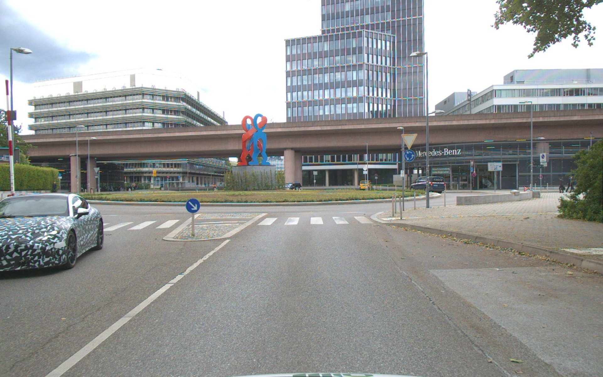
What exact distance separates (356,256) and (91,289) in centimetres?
540

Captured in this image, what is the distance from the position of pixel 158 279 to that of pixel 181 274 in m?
0.56

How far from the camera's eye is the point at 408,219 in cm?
2047

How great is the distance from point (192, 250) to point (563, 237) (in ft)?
28.3

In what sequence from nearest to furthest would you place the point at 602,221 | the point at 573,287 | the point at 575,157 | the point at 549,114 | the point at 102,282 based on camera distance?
1. the point at 573,287
2. the point at 102,282
3. the point at 602,221
4. the point at 575,157
5. the point at 549,114

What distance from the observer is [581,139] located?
7727 cm

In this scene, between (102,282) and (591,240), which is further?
(591,240)

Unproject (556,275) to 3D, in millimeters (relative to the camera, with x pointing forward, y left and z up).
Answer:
(8331, -4104, -1403)

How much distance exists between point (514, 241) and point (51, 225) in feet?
31.7

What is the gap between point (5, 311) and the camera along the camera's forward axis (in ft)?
20.6

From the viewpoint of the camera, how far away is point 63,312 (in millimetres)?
6130

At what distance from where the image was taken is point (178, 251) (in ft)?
37.8

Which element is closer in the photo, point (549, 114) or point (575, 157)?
point (575, 157)

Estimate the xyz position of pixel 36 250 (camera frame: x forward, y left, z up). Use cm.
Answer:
(918, 488, -112)

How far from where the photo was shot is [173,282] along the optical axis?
7.82 m

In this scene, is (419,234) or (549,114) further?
(549,114)

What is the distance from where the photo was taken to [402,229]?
661 inches

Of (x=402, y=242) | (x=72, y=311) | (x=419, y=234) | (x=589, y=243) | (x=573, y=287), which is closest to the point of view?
(x=72, y=311)

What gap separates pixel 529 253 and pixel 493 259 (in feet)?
3.28

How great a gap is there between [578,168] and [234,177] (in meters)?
37.3

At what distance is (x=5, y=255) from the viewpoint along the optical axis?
9.02 metres

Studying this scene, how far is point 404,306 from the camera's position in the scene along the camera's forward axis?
646cm

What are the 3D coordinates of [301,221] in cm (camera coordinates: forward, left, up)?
(2093, 22, -141)
